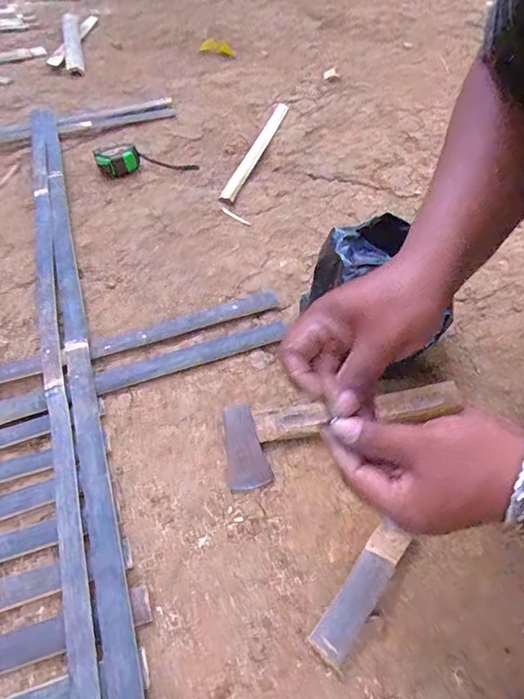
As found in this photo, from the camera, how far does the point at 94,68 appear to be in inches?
48.31

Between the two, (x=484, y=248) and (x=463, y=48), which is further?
(x=463, y=48)

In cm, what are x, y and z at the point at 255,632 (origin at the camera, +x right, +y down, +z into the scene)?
(-0.6, 24.4, 40.9)

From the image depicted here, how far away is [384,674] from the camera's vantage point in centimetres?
39.2

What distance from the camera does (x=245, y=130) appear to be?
1012 millimetres

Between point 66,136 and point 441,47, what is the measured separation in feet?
3.607

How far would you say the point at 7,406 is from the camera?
538 millimetres

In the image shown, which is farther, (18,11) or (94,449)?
(18,11)

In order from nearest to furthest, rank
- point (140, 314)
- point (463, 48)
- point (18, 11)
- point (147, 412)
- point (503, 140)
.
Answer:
point (503, 140)
point (147, 412)
point (140, 314)
point (463, 48)
point (18, 11)

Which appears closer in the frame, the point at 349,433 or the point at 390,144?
the point at 349,433

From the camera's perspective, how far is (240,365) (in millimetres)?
588

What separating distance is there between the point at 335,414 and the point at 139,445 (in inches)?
10.59

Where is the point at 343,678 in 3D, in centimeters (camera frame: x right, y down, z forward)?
(6.6, 26.8, 38.8)

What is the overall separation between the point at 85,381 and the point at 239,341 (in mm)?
191

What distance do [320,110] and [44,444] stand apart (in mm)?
921

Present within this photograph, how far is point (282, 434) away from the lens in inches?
20.22

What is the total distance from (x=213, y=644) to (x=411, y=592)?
18.1 centimetres

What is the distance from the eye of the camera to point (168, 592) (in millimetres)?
425

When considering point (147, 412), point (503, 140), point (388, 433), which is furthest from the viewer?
point (147, 412)

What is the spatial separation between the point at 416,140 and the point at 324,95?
0.253 metres

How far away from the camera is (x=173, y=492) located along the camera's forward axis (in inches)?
19.04

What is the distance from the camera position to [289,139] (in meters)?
0.976

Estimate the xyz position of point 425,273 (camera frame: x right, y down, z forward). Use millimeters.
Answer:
(116, -54, 336)
